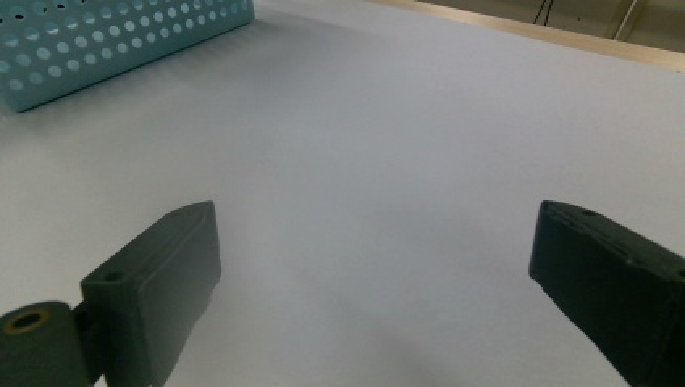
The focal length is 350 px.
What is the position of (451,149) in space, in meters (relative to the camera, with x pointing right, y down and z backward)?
(0.075, -0.030, -0.242)

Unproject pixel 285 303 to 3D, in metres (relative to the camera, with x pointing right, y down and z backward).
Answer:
(-0.027, 0.052, -0.165)

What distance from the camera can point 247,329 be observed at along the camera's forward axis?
0.516 feet

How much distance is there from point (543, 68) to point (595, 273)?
0.309 m

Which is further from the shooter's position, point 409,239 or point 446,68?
point 446,68

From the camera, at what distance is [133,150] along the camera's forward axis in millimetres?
254

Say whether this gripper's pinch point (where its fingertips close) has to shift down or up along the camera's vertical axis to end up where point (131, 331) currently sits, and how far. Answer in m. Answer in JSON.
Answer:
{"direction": "down", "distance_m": 0.017}

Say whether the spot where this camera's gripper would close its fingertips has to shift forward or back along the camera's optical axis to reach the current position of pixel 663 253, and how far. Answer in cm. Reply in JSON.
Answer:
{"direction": "back", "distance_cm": 4.6}

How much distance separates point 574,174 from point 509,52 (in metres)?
0.181

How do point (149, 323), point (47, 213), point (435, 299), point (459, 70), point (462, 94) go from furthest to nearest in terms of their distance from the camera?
point (459, 70)
point (462, 94)
point (47, 213)
point (435, 299)
point (149, 323)

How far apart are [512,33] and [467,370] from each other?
408 millimetres

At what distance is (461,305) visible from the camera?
162 millimetres

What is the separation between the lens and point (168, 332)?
67 mm

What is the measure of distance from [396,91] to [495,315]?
203 mm

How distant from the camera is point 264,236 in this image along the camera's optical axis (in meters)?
0.194

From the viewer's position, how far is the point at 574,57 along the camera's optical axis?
1.095ft

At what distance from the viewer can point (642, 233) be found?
18.7 cm

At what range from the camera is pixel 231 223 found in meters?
0.202

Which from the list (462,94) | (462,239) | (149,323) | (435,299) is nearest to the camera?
(149,323)

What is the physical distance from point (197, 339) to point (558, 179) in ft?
0.723

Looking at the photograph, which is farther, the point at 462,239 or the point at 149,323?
the point at 462,239

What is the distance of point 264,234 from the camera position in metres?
0.195

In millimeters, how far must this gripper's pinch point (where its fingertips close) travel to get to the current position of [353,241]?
80

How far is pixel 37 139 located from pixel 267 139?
0.590ft

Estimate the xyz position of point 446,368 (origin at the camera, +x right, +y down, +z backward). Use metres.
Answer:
(0.043, 0.072, -0.143)

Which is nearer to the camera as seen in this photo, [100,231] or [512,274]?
[512,274]

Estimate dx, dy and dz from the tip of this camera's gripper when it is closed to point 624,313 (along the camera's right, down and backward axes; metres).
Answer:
(0.046, 0.017, 0.044)
